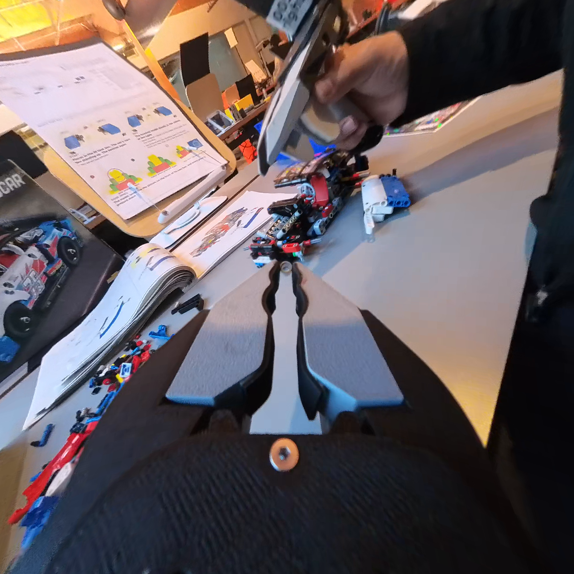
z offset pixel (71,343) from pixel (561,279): 28cm
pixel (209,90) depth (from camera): 180cm
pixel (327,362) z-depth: 7cm
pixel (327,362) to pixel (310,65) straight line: 23cm
